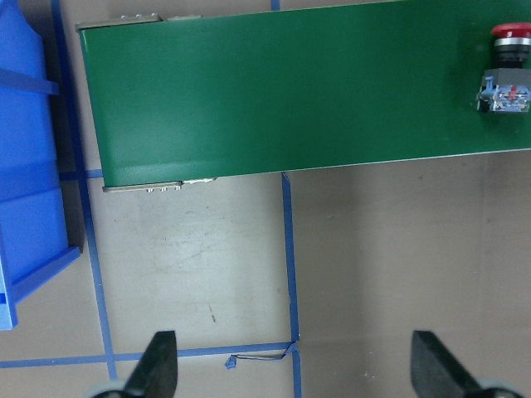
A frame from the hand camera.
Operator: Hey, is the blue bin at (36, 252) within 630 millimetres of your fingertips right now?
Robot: Yes
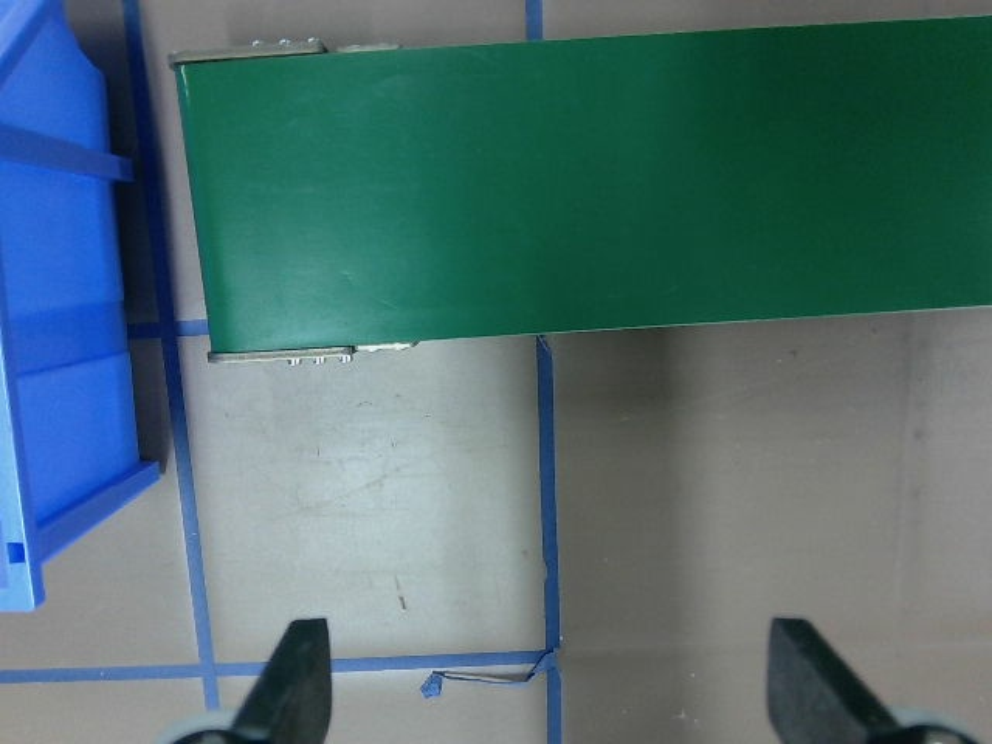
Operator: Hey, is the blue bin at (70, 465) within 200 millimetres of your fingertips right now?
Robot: No
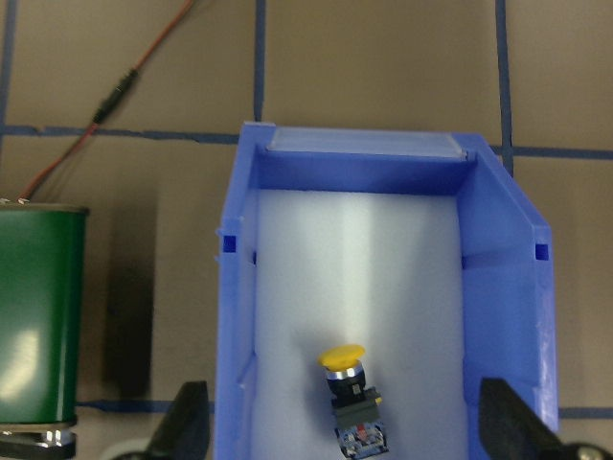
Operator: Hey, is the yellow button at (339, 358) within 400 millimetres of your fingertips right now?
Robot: Yes
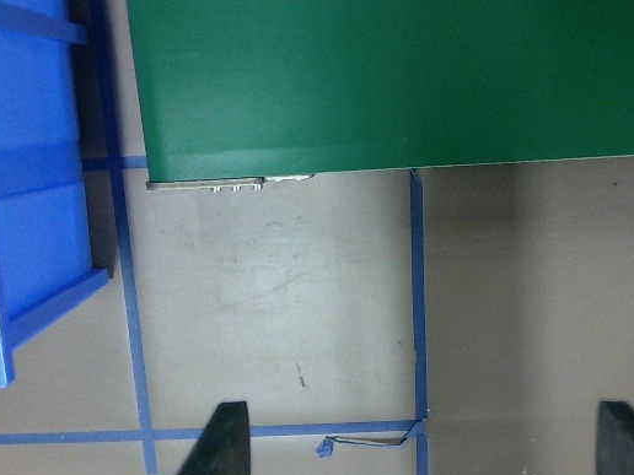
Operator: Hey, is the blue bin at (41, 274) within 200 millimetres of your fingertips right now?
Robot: No
